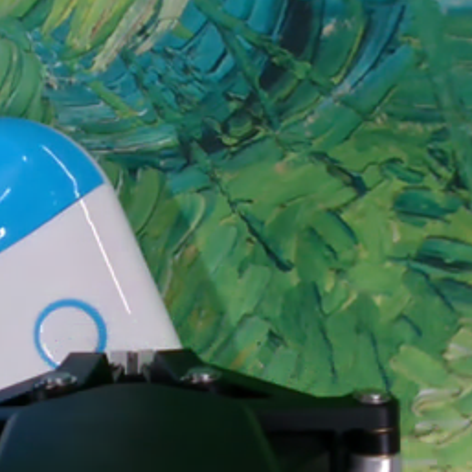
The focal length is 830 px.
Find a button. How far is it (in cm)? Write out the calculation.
Location: (68, 325)
Edges: (36, 340), (101, 319)
Apparent span = √((101 - 36)² + (340 - 319)²) = 68 px
Actual span ≈ 2.6 cm
Distance from the camera = focal length · actual span / apparent span = 830 · 2.6 / 68 = 31.7 cm
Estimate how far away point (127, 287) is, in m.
0.288
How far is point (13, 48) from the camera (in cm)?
32.0
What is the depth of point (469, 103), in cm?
27.1
